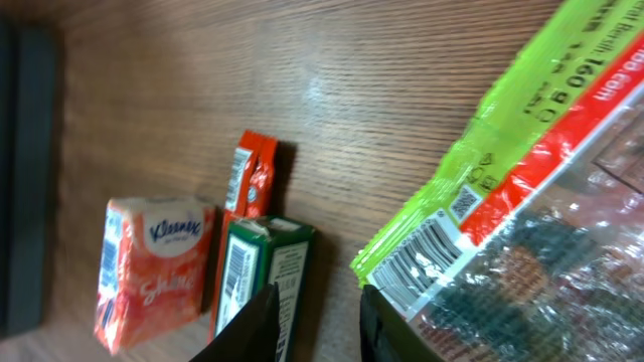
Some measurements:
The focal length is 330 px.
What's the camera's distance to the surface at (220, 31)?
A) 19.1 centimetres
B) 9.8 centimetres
A
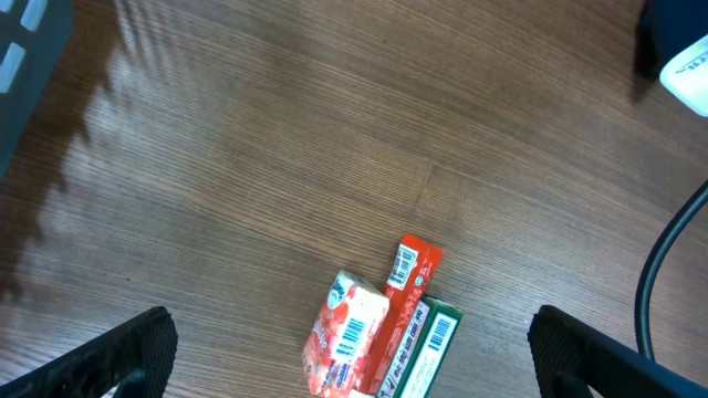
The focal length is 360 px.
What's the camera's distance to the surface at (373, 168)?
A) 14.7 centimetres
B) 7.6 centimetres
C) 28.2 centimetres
C
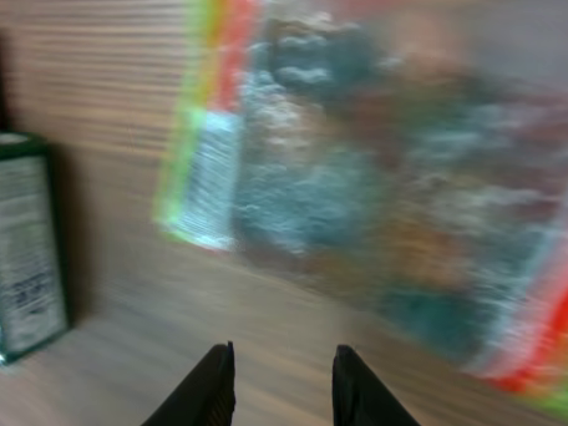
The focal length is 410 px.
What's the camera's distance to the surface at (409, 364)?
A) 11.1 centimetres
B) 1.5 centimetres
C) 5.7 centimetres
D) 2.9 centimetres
A
